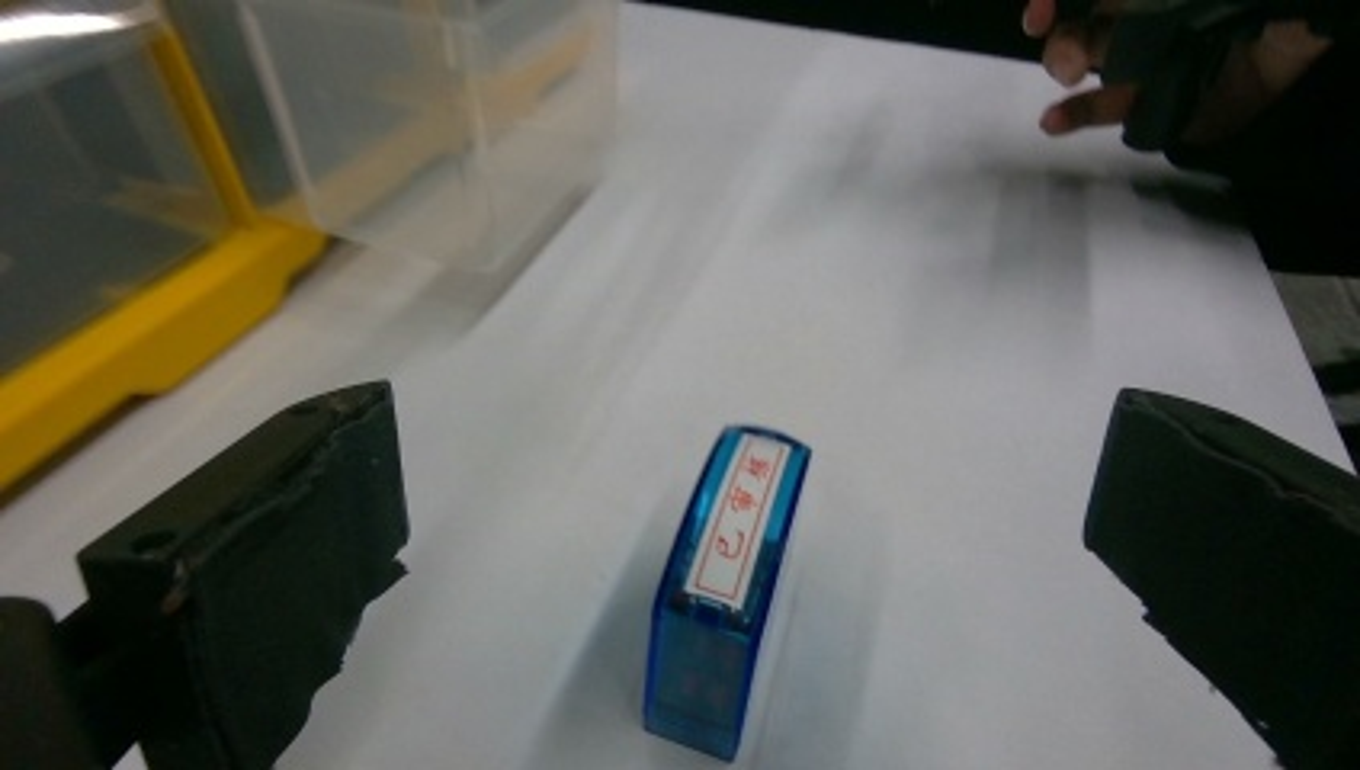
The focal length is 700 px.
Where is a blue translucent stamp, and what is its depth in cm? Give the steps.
Pixel: (716, 591)
Endpoints: (664, 574), (770, 600)
Size in the image = √((770 - 664)² + (600 - 574)²) = 109 px
Actual size ≈ 1.9 cm
Depth = focal length · actual size / size in the image = 700 · 1.9 / 109 = 12.2 cm
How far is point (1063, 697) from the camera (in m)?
0.16
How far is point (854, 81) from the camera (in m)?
0.43
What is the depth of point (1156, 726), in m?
0.16
